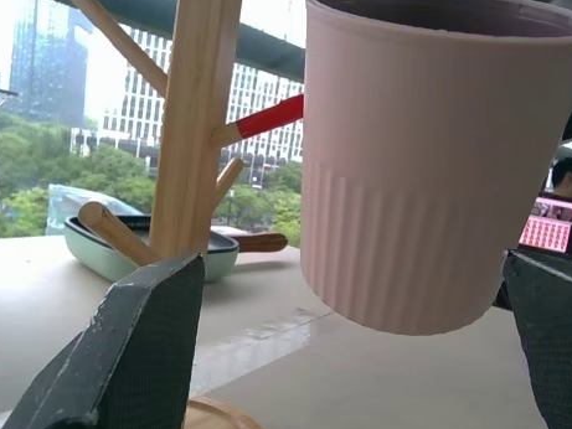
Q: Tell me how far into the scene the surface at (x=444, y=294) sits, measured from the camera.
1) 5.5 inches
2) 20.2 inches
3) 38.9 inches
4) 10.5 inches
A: 1) 5.5 inches
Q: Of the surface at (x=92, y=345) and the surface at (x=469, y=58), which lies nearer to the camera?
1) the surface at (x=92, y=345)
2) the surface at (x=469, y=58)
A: 1) the surface at (x=92, y=345)
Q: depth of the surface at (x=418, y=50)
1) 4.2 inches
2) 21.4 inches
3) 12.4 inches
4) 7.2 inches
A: 1) 4.2 inches
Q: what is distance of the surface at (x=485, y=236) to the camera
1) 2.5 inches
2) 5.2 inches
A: 2) 5.2 inches
